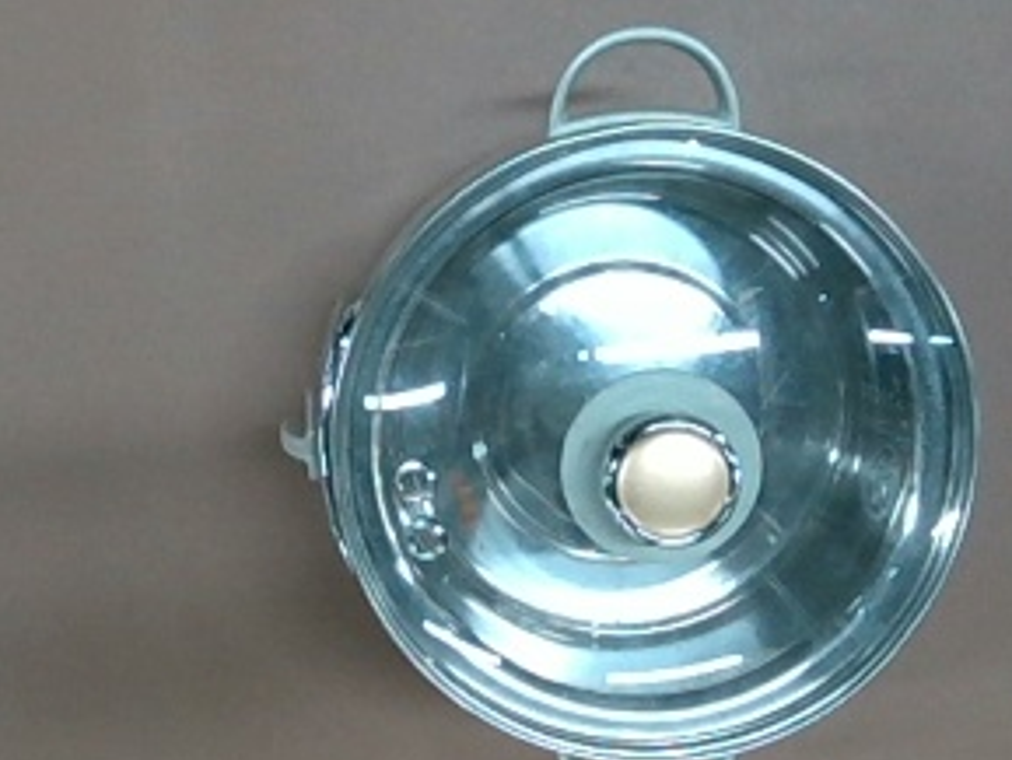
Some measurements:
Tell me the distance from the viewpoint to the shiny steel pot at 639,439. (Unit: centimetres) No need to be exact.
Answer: 46 centimetres
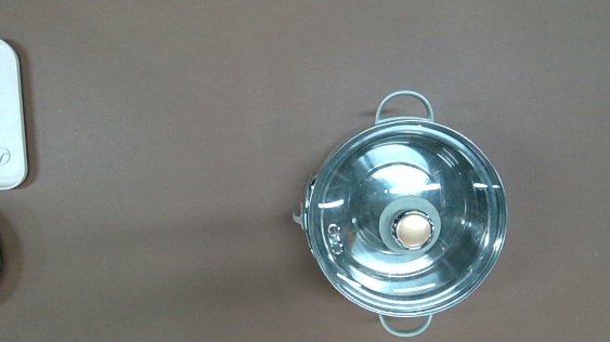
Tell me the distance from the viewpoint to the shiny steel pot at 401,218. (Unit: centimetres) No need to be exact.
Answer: 46 centimetres
